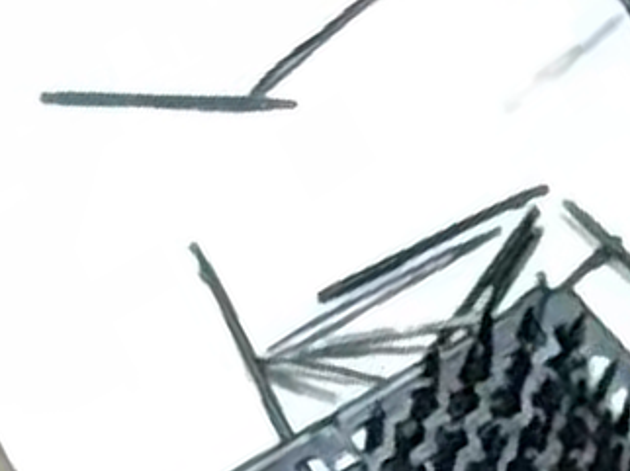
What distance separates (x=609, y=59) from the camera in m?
0.555

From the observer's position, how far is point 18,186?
534 mm

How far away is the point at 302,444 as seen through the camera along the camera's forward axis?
0.382 m

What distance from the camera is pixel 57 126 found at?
54.8cm

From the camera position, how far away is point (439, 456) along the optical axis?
0.378 metres

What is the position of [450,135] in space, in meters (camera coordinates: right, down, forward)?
(0.048, -0.035, 0.537)

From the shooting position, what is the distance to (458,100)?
54.6 cm

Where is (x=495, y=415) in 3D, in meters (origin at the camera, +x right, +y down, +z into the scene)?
(0.045, 0.045, 0.381)

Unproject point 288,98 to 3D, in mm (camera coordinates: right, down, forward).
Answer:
(-9, -49, 547)

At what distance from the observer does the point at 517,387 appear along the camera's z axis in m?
0.384

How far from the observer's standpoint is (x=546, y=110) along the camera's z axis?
544 millimetres

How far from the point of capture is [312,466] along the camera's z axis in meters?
0.378

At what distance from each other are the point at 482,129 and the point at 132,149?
0.123 m
